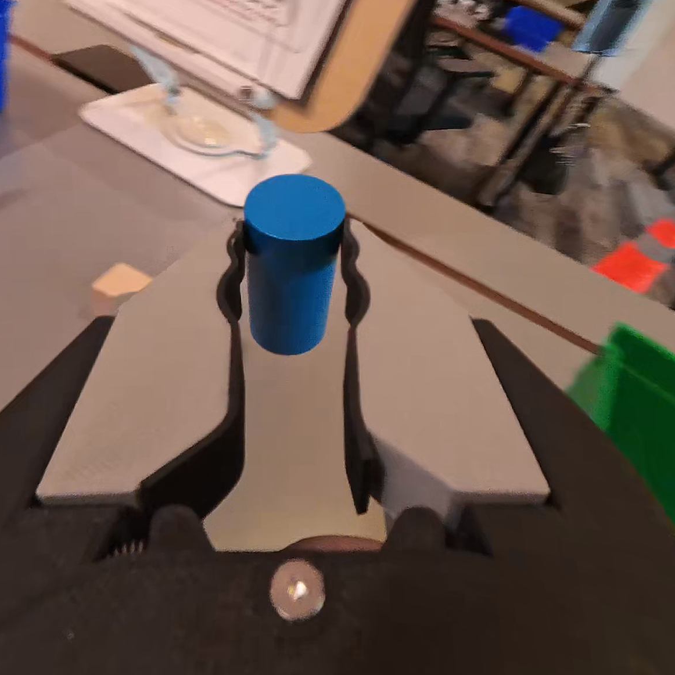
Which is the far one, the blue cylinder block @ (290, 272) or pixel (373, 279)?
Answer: It would be the blue cylinder block @ (290, 272).
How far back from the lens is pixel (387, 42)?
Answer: The camera is 313 mm from pixel (387, 42).
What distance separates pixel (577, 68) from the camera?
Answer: About 1954 mm.
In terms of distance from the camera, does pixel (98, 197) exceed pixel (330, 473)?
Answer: yes
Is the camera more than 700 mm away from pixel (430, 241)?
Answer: no
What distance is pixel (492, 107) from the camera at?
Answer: That's 3683 mm.
